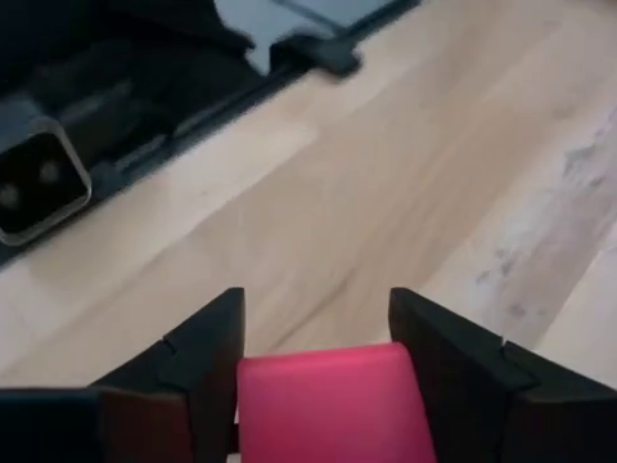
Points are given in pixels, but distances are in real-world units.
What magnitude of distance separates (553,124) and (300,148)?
0.488ft

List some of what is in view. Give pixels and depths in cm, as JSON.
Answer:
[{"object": "red block", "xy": [333, 401], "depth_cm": 8.0}]

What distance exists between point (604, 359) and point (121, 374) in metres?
0.178

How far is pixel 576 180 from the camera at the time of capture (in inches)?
8.79

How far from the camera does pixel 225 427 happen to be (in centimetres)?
8.1

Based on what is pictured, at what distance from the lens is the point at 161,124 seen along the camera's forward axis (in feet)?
0.737

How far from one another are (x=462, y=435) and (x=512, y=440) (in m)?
0.014

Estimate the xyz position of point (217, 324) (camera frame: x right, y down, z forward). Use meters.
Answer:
(-0.018, 0.018, 0.080)

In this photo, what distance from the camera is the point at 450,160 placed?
22.8 centimetres

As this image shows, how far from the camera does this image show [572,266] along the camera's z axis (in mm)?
191

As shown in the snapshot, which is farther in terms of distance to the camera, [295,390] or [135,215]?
[135,215]

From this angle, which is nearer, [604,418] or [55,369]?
[604,418]

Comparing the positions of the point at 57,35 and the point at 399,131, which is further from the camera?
the point at 57,35

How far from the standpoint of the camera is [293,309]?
0.170 metres

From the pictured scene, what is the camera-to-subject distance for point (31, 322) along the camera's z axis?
160 millimetres

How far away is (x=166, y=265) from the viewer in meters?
0.179

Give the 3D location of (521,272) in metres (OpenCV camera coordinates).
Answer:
(0.092, 0.018, 0.188)

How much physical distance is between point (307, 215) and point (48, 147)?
0.116 metres
